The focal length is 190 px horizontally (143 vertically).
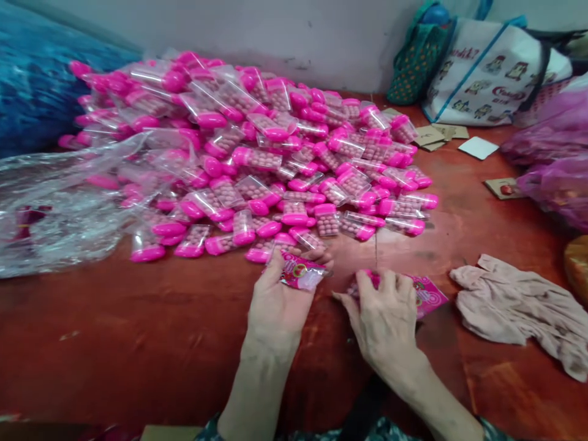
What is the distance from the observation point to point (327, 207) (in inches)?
12.68

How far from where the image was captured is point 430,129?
1.367ft

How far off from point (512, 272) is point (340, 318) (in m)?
0.29

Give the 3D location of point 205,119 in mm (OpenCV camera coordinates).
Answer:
(-126, -199, 320)

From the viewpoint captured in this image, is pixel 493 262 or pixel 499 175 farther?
pixel 499 175

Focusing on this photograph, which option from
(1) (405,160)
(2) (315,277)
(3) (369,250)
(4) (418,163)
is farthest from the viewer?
(4) (418,163)

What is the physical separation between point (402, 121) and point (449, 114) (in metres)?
0.21

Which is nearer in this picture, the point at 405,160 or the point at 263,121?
the point at 263,121

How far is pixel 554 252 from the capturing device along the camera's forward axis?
0.25 metres

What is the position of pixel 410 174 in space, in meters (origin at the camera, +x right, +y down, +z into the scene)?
(0.228, -0.121, 0.339)

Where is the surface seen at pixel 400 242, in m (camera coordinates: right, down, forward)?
(0.186, 0.051, 0.307)

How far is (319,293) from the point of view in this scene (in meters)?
0.29

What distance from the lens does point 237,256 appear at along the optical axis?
1.109ft

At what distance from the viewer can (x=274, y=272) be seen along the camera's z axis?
22.6 cm

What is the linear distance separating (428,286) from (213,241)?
34.1 cm

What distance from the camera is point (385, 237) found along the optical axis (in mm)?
310

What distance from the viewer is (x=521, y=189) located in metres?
0.30

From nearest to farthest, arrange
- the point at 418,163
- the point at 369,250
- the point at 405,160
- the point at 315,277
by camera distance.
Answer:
the point at 315,277
the point at 369,250
the point at 405,160
the point at 418,163

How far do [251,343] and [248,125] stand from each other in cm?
38.3

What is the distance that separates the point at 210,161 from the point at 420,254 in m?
0.38

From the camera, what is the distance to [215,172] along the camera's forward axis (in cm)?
33.5

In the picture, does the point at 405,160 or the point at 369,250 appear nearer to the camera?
the point at 369,250

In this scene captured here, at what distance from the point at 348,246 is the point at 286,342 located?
0.611 ft
